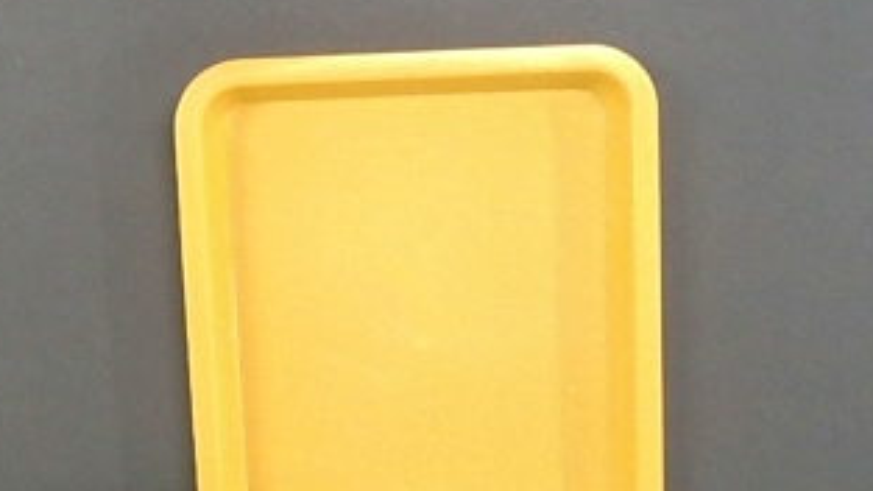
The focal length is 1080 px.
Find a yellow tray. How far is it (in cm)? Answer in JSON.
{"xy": [422, 232], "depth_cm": 62.5}
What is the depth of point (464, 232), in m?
0.625
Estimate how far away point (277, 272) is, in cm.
62.6
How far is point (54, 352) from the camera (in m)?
0.634
